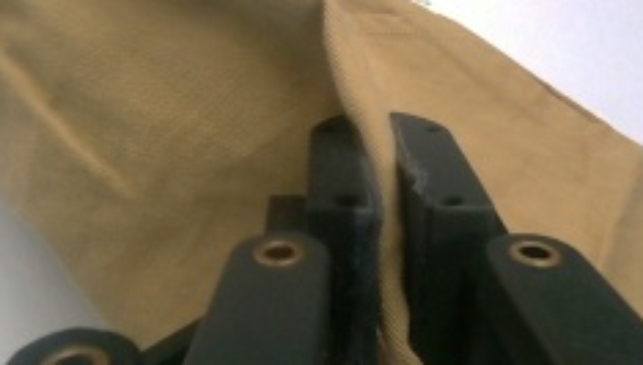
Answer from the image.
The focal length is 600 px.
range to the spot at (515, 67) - 26 cm
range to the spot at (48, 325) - 16 cm
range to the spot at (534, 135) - 25 cm
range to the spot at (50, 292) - 17 cm
